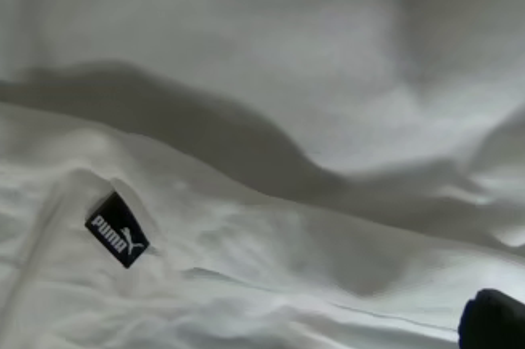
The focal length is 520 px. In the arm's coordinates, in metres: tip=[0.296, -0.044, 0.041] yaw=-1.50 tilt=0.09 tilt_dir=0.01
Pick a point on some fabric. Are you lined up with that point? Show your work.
Fabric: pixel (408, 29)
Going straight down, the gripper lands at: (219, 193)
Gap right in the picture ≈ 0.046 m
Gap up in the picture ≈ 0.045 m
Picture right, in the arm's axes = (cos(yaw), sin(yaw)) = (cos(-1.50), sin(-1.50)) = (0.071, -0.997)
Picture up, in the arm's axes = (-sin(yaw), cos(yaw)) = (0.997, 0.071)
Move = gap right · picture right + gap up · picture up = 0.046 · (0.071, -0.997) + 0.045 · (0.997, 0.071) = (0.048, -0.043) m
Target = tip + move = (0.296, -0.044) + (0.048, -0.043) = (0.344, -0.087) m
Length of the move = √(0.048² + (-0.043)²) = 0.064 m
Lined up (within 0.02 m)? 0.064 ≥ 0.02, so no
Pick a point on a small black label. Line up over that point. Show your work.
Small black label: pixel (114, 228)
Going straight down, the gripper lands at: (219, 193)
Gap right in the picture ≈ -0.029 m
Gap up in the picture ≈ -0.011 m
Picture right, in the arm's axes = (cos(yaw), sin(yaw)) = (cos(-1.50), sin(-1.50)) = (0.071, -0.997)
Picture up, in the arm's axes = (-sin(yaw), cos(yaw)) = (0.997, 0.071)
Move = gap right · picture right + gap up · picture up = -0.029 · (0.071, -0.997) + (-0.011) · (0.997, 0.071) = (-0.013, 0.028) m
Target = tip + move = (0.296, -0.044) + (-0.013, 0.028) = (0.283, -0.016) m
Length of the move = √((-0.013)² + 0.028²) = 0.031 m
Lined up already (within 0.02 m)? 0.031 ≥ 0.02, so no
